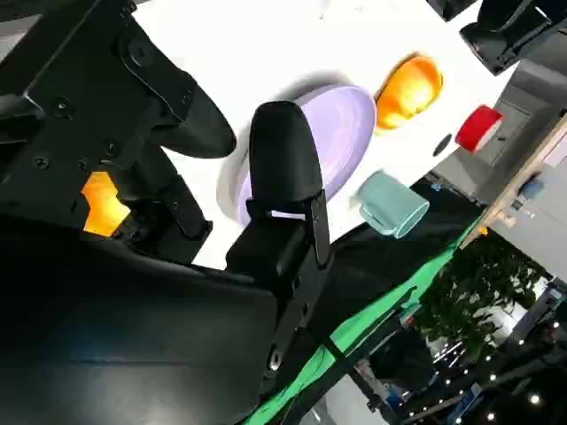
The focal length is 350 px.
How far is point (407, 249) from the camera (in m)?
1.068
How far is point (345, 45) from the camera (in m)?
0.317
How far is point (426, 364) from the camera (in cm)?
279.8
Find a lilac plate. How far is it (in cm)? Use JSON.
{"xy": [333, 136], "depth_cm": 39.5}
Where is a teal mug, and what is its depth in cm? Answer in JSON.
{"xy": [392, 206], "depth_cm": 54.7}
